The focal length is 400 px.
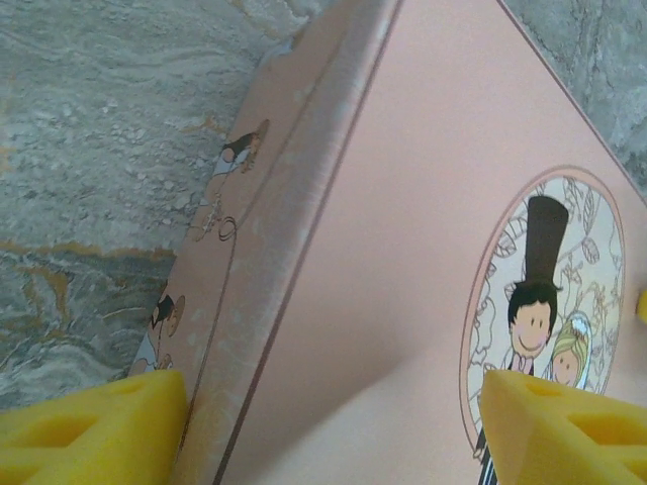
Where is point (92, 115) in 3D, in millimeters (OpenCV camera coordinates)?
(-78, -42, 130)

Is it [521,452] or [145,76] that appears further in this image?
[145,76]

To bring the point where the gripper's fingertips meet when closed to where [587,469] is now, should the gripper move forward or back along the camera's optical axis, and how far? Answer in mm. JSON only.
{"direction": "back", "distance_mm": 37}

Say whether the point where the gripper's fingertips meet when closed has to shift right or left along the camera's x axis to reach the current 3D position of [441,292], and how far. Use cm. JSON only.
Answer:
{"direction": "right", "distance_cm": 2.9}

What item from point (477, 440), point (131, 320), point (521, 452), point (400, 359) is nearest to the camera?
point (521, 452)

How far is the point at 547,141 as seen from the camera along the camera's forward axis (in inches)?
5.14

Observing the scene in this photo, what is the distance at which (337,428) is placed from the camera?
8.9 cm

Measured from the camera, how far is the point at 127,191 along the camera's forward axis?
0.138m

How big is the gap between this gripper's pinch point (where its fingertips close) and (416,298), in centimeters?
3.1

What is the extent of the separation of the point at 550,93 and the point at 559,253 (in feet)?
0.182

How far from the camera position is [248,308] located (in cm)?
8.1

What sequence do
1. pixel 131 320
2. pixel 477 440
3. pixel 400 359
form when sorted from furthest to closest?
pixel 131 320
pixel 477 440
pixel 400 359

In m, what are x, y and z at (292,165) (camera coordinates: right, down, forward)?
(-0.008, -0.018, 0.089)

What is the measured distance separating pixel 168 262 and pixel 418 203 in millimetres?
97

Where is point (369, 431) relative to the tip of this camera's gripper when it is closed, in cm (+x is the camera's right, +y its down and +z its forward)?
(0.9, 1.1, 0.2)

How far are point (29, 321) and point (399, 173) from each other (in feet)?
0.407

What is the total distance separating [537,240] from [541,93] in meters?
0.048

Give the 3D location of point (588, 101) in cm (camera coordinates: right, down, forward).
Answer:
(21.6, -11.8, 32.5)

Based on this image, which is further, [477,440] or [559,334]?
[559,334]

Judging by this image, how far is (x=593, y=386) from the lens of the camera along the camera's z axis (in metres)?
0.169

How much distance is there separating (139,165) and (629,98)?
1.419 feet

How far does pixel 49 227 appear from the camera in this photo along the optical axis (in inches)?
4.96

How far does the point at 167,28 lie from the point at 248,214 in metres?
0.089

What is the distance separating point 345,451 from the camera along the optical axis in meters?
0.091

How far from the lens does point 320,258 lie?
83mm

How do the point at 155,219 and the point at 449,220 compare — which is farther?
the point at 155,219

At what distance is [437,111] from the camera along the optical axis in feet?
0.326
